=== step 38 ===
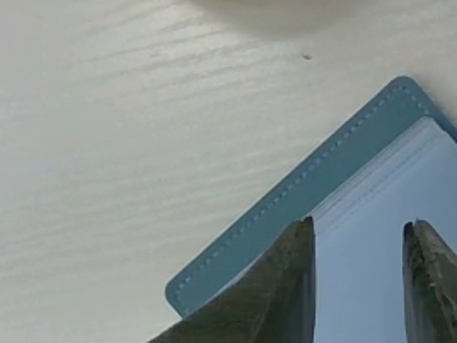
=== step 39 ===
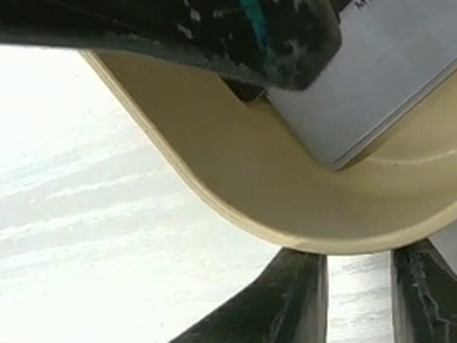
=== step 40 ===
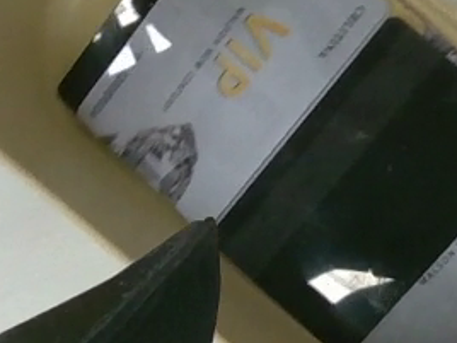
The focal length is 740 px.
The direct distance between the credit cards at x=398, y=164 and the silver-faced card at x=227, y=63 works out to two inches.
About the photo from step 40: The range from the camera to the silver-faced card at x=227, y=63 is eight inches.
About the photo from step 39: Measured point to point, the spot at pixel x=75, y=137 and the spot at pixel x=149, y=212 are one inch apart.
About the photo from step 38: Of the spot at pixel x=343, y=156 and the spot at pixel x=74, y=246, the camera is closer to the spot at pixel x=343, y=156.
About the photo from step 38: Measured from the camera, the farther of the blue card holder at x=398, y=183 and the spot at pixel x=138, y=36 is the spot at pixel x=138, y=36.
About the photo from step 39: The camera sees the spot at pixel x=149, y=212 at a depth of eight inches.
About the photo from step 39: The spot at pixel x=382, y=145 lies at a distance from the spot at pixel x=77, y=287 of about four inches.
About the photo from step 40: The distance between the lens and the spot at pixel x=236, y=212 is nine inches.
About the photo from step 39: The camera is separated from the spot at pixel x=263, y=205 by five inches.
